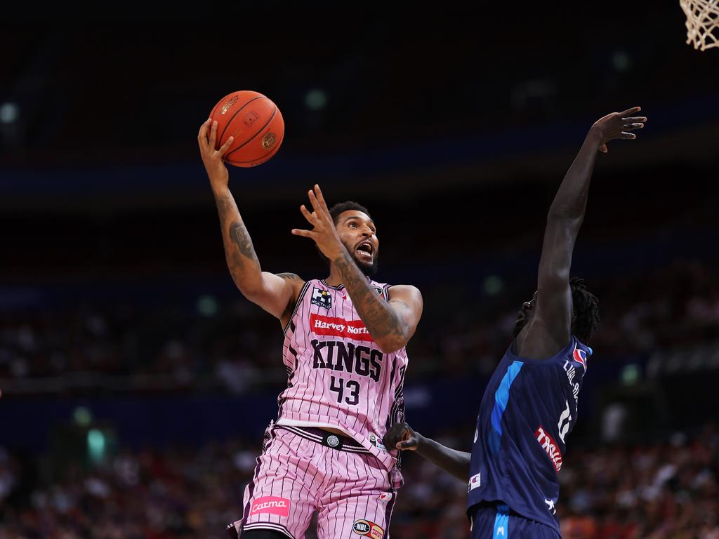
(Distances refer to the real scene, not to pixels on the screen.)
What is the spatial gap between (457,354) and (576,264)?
479 cm

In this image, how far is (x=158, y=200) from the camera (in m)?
58.6

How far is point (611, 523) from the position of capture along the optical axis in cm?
2637

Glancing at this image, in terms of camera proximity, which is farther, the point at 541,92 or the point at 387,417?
the point at 541,92

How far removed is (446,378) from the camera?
4341 cm

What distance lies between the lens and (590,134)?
10359 mm

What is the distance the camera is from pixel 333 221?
464 inches

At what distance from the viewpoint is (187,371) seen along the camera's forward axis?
4734cm

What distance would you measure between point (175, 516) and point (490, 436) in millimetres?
28075

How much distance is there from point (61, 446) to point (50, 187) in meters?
9.08

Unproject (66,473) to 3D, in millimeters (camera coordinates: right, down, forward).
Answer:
(-6191, 4308, 43000)

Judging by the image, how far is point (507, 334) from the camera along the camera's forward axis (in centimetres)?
4134

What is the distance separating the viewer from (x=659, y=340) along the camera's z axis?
124ft

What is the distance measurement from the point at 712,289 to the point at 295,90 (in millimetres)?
17248

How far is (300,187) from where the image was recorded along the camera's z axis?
55.7m

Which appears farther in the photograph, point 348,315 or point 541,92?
point 541,92

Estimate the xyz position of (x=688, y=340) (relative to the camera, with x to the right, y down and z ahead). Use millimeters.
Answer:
(5812, 1259, 35969)

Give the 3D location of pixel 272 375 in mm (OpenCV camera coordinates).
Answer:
(-1963, 2389, 45719)

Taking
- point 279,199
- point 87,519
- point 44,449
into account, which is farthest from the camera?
point 279,199

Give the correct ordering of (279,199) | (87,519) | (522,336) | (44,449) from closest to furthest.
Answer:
(522,336) < (87,519) < (44,449) < (279,199)

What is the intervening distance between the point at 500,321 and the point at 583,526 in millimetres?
18083

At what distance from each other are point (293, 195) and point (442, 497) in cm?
2487

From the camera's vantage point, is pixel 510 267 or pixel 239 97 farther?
pixel 510 267
